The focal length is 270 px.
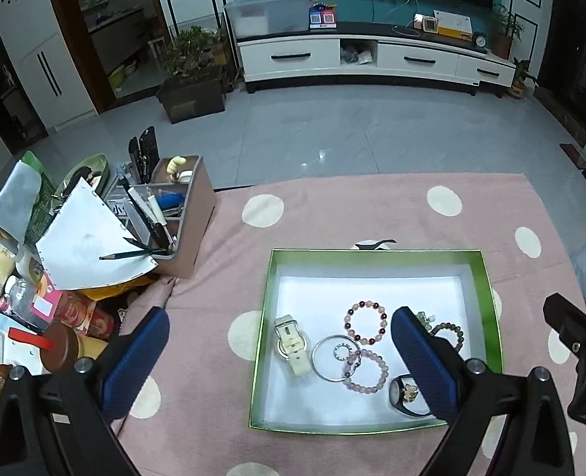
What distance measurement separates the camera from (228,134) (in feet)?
4.39

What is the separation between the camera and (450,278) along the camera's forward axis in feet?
1.15

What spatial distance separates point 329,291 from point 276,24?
155.6cm

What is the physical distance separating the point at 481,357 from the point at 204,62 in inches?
76.31

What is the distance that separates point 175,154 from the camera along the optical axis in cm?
128.7

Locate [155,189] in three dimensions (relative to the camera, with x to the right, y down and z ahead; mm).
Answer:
(-214, -75, 385)

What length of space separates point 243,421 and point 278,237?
0.885ft

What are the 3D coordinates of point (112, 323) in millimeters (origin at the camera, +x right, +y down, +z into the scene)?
(-279, 137, 343)

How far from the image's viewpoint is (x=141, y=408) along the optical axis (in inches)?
10.84

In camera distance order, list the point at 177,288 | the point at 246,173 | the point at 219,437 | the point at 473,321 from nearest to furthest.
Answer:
the point at 219,437 → the point at 473,321 → the point at 177,288 → the point at 246,173

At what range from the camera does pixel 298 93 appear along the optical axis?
60.68 inches

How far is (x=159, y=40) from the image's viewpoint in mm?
2421

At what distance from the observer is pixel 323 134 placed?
1.27 m

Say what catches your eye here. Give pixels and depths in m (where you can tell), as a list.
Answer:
- pencil [125, 254]: 0.296 m
- cream-strapped wristwatch [293, 344]: 0.270 m
- plain silver bangle [334, 357]

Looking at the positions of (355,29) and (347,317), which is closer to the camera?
(347,317)

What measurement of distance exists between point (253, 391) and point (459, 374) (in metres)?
0.22

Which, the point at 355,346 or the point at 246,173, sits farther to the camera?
the point at 246,173

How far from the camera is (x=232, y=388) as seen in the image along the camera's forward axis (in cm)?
29.8
